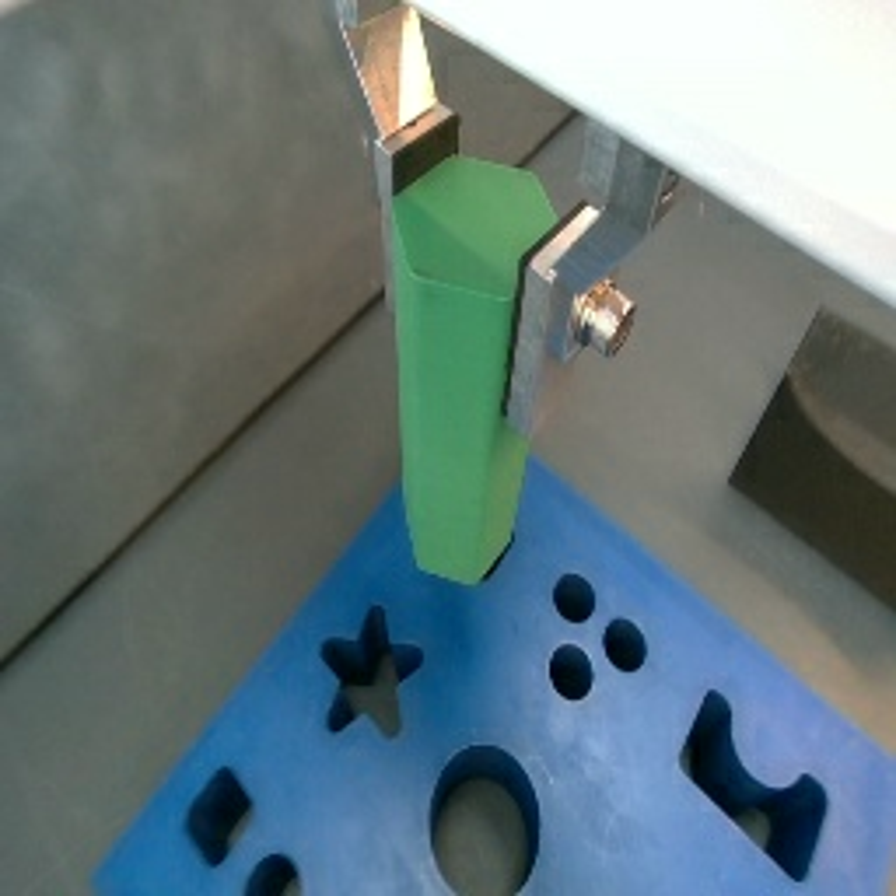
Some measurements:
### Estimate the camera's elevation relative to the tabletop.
285 millimetres

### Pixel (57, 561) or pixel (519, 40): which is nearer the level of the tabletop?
pixel (57, 561)

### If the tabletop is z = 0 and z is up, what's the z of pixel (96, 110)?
128 millimetres

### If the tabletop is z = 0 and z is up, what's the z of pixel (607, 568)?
50 millimetres

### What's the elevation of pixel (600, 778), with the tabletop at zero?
50 millimetres

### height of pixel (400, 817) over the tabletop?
50 millimetres

